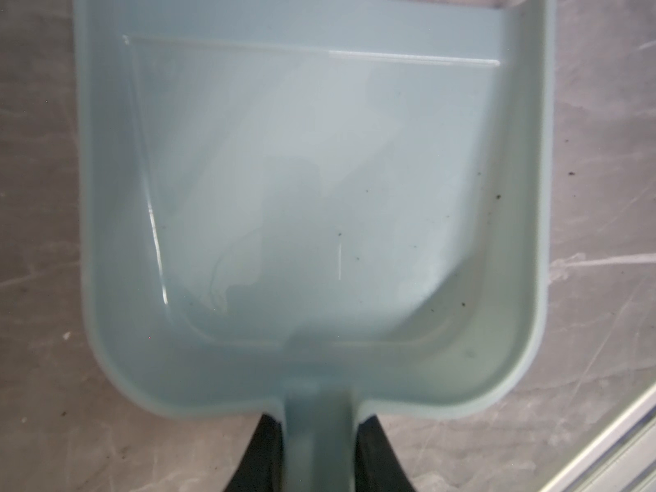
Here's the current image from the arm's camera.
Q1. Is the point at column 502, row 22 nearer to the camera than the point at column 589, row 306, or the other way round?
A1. the point at column 502, row 22

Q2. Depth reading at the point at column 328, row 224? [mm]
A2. approx. 95 mm

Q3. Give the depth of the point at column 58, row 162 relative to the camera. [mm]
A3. approx. 83 mm

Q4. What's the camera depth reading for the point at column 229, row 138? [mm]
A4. approx. 87 mm

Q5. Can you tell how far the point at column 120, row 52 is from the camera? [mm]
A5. approx. 79 mm

